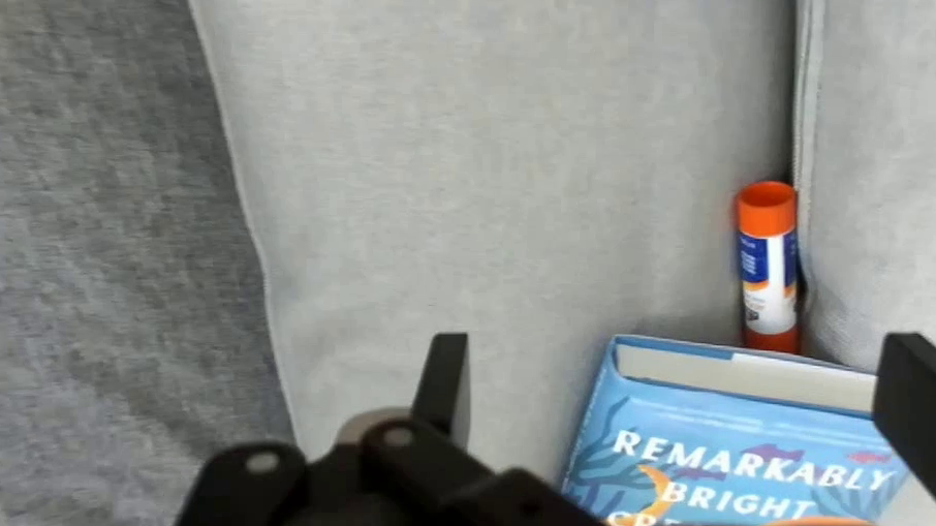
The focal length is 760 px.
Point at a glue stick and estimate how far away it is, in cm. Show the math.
Pixel: (769, 263)
Edge pixels: (740, 268), (797, 267)
Span in pixels = sqrt((797 - 740)**2 + (268 - 267)**2) = 57 px
Real span ~ 2.8 cm
Distance from the camera = focal length * real span / span in pixels = 760 * 2.8 / 57 = 37.3 cm
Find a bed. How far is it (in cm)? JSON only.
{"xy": [53, 263], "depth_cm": 50.1}
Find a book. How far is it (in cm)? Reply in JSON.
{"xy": [746, 468], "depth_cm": 36.4}
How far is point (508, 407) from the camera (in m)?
0.376
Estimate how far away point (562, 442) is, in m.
0.392
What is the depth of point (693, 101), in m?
0.339
